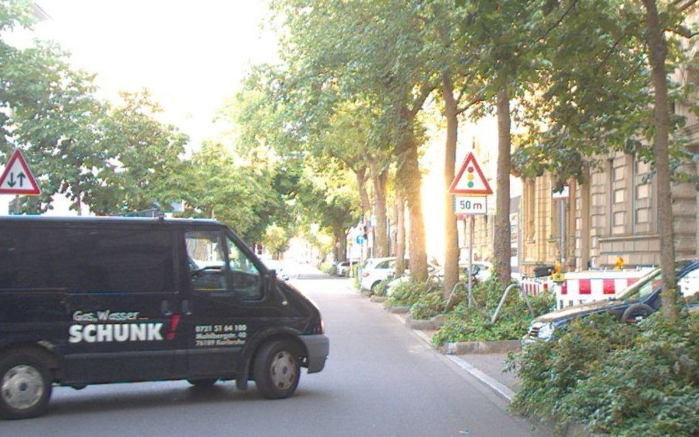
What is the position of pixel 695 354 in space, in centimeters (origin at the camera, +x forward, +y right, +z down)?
(1055, 293, 110)

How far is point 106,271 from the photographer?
1303 centimetres

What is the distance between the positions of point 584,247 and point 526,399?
27.6 m

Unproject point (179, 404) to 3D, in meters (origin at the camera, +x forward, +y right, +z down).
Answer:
(13.72, -1.86, 1.95)

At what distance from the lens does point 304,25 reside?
29429mm

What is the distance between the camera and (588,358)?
11.8 m

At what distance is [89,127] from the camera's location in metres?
29.3

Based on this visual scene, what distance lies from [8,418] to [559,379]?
545 cm

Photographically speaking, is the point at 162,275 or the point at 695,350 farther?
the point at 162,275

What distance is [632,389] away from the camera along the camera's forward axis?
10.4m

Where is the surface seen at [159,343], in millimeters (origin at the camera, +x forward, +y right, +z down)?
(13209, -2000, 1253)

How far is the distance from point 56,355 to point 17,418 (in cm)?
74

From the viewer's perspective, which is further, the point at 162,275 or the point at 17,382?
the point at 162,275

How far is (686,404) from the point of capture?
31.9 ft

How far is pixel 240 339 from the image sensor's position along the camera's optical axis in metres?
13.8

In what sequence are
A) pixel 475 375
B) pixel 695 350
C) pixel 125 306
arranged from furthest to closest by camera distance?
pixel 475 375
pixel 125 306
pixel 695 350

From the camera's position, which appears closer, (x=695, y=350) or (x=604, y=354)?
(x=695, y=350)

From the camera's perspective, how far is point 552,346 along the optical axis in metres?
12.9

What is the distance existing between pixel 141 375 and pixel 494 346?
877 centimetres

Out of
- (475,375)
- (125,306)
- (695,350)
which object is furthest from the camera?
(475,375)

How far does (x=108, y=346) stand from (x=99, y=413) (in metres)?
0.75

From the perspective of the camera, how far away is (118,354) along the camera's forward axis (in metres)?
13.0

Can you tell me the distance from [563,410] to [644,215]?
74.1 feet
